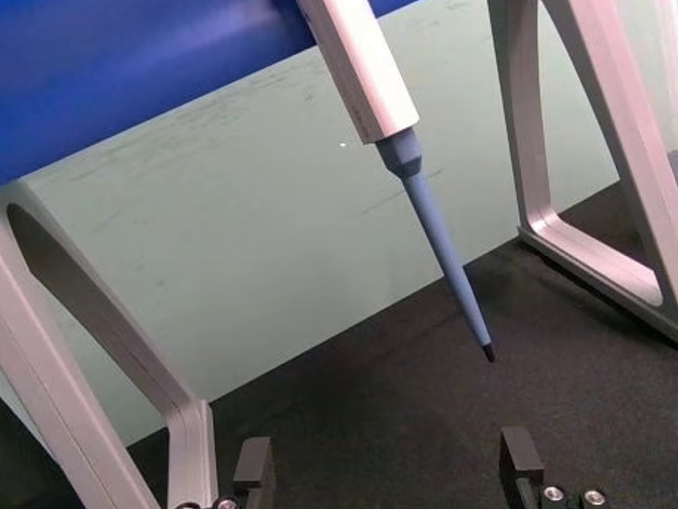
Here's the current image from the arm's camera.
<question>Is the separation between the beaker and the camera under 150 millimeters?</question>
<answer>I can't find the beaker in this picture.</answer>
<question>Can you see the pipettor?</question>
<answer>yes</answer>
